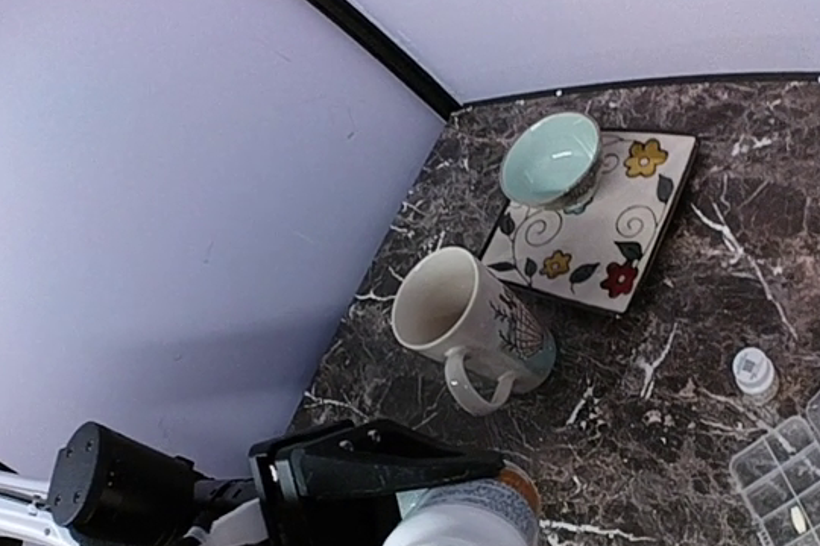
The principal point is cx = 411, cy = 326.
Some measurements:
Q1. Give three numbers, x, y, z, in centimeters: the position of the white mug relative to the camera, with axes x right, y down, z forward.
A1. [5.1, -0.2, 39.4]

